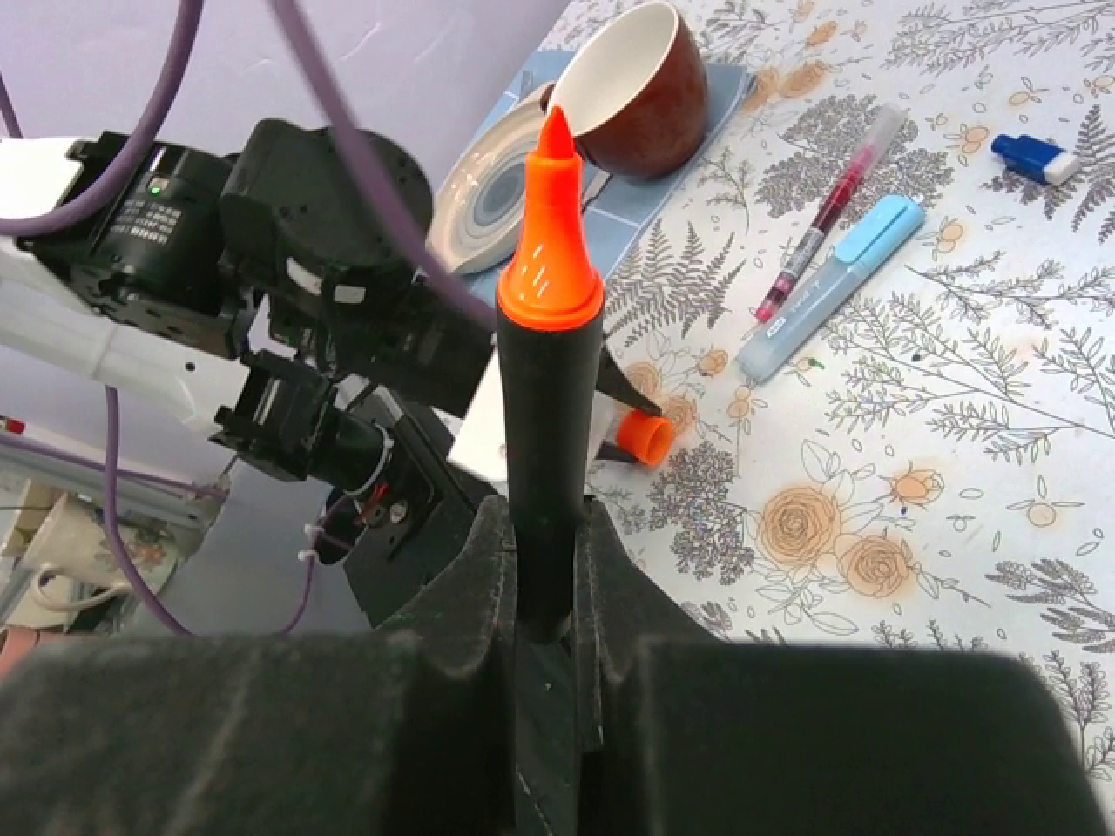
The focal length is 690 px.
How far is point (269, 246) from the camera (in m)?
0.259
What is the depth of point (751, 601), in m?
0.324
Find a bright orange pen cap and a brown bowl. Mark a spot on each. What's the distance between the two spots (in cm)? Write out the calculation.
Bright orange pen cap: pixel (551, 288), depth ~ 9.6 cm
Brown bowl: pixel (655, 117), depth ~ 44.6 cm
Difference across the image ~ 19.4 cm
Depth difference = 44.6 - 9.6 = 35.0 cm
Straight-line distance = sqrt(difference across the image**2 + depth difference**2) = sqrt(19.4**2 + 35.0**2) = 40.0 cm
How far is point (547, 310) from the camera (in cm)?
9.6
